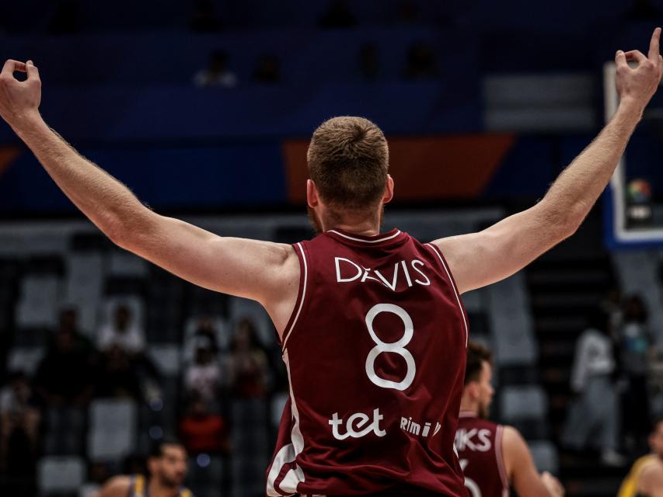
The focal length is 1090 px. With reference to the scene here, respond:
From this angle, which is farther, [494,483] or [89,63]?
[89,63]

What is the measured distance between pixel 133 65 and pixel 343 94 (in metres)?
3.24

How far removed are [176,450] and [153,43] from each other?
30.5 feet

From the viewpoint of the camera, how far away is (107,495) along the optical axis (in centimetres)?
833

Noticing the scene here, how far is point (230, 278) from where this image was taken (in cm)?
253

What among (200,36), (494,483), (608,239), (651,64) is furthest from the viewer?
(200,36)

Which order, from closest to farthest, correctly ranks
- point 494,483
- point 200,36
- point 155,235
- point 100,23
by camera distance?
point 155,235 < point 494,483 < point 200,36 < point 100,23

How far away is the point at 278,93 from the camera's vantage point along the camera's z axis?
15.0 metres

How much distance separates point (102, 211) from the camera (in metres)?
2.47

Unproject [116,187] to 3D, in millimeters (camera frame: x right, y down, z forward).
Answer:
(-492, -140, 2496)

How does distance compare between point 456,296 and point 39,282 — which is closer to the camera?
point 456,296

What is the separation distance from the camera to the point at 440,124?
49.3ft

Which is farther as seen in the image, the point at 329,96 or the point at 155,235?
the point at 329,96

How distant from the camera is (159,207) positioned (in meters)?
16.0

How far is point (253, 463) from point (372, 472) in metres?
11.2

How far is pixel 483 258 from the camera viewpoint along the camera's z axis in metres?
2.74

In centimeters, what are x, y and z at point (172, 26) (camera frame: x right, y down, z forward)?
(-283, -397, 1937)

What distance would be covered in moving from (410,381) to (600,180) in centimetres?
75

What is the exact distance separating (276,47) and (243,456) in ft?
19.9

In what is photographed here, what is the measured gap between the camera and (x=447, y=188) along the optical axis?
15.5 metres

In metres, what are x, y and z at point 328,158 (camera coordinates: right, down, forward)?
(-0.01, -0.22, 2.58)

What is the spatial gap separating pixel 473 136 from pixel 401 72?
205 cm

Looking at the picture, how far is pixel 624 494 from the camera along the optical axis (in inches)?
337
